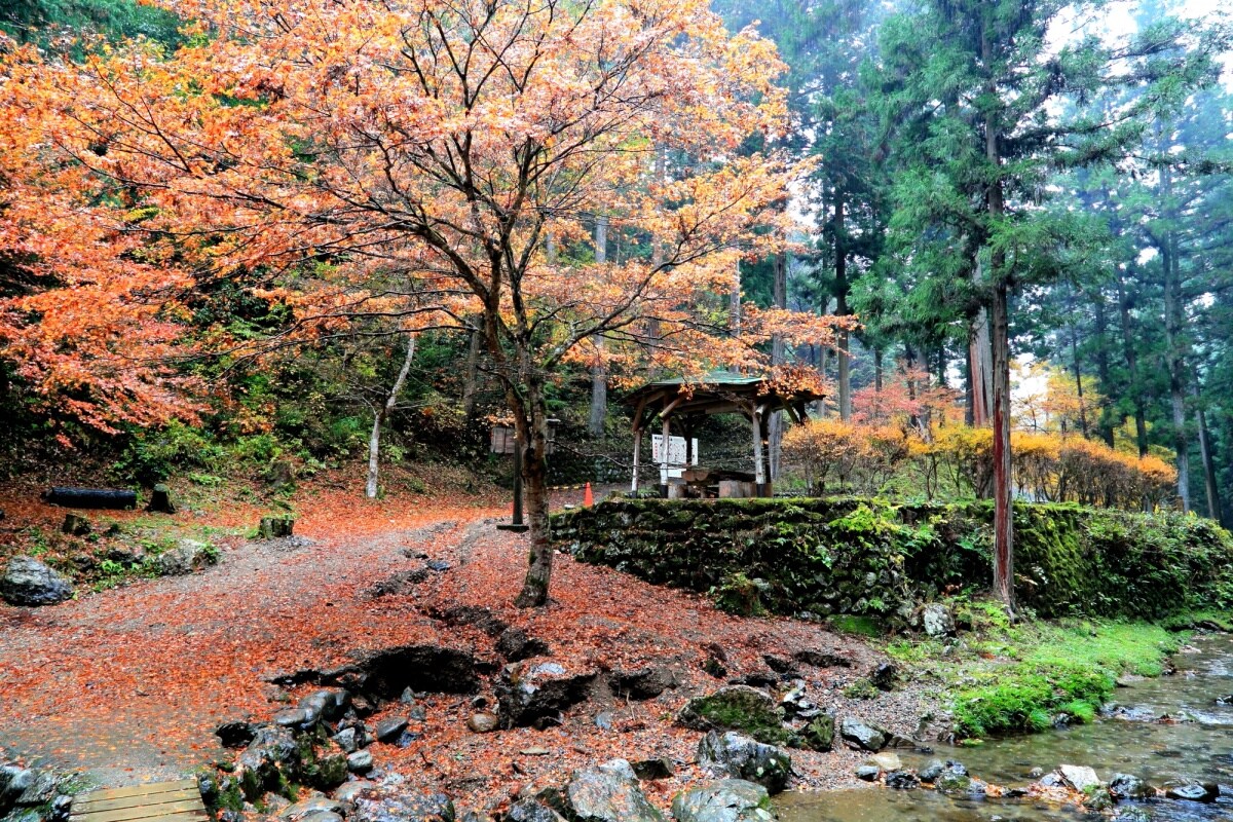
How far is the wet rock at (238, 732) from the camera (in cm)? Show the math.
Edge pixels: (215, 733), (255, 733)
True size: about 27.6 cm
Apparent size = 255 - 215 = 40 px
Focal length: about 660 px
Distance = focal length * true size / apparent size = 660 * 27.6 / 40 = 455.4 cm
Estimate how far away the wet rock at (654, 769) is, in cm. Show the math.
Edge pixels: (634, 772), (673, 764)
True size: about 29.4 cm
Apparent size = sqrt((673 - 634)^2 + (772 - 764)^2) = 40 px
Distance = focal length * true size / apparent size = 660 * 29.4 / 40 = 485.1 cm
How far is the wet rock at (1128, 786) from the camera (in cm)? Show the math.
Edge pixels: (1107, 787), (1154, 787)
True size: about 35.5 cm
Apparent size = 1154 - 1107 = 47 px
Distance = focal length * true size / apparent size = 660 * 35.5 / 47 = 498.5 cm
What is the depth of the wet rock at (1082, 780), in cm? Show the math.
Edge pixels: (1061, 777), (1101, 781)
True size: about 30.4 cm
Apparent size = sqrt((1101 - 1061)^2 + (781 - 777)^2) = 40 px
Distance = focal length * true size / apparent size = 660 * 30.4 / 40 = 501.6 cm
